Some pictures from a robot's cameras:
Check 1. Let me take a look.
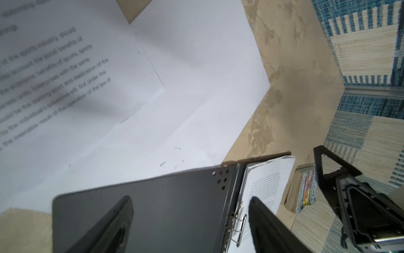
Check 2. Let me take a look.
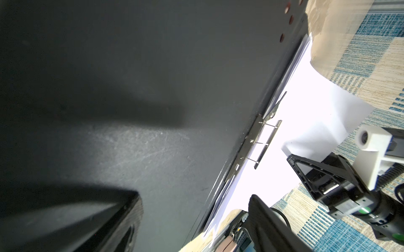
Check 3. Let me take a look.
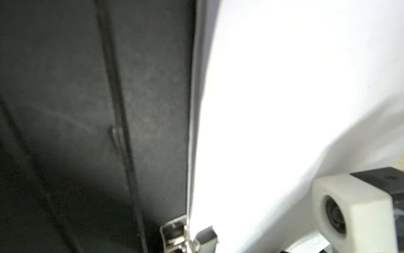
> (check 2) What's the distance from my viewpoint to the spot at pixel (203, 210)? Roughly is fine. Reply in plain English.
Around 18 centimeters.
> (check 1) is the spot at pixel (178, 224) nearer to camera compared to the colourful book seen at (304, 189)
yes
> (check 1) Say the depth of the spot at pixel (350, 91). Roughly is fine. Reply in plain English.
Roughly 63 centimeters from the viewpoint.
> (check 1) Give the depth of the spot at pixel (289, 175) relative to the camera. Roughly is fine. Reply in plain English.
The depth is 45 centimeters.
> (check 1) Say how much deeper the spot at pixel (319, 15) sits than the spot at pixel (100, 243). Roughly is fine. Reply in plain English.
My estimate is 31 centimeters.
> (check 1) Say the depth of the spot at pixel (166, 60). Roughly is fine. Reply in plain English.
That's 15 centimeters.
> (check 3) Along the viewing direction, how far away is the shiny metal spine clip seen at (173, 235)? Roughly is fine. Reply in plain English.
It's 9 centimeters away.
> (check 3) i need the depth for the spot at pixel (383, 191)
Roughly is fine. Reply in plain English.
It's about 11 centimeters away.
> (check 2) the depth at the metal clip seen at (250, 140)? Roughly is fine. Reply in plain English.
17 centimeters, roughly.
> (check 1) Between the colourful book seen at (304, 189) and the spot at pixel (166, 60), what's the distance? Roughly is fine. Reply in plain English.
Approximately 61 centimeters.
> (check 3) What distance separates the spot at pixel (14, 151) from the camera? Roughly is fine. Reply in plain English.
The depth is 4 centimeters.
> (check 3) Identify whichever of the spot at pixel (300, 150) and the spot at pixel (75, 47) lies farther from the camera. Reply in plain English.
The spot at pixel (300, 150) is farther.
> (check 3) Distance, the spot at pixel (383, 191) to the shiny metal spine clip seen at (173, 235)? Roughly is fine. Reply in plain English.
Best guess: 10 centimeters.
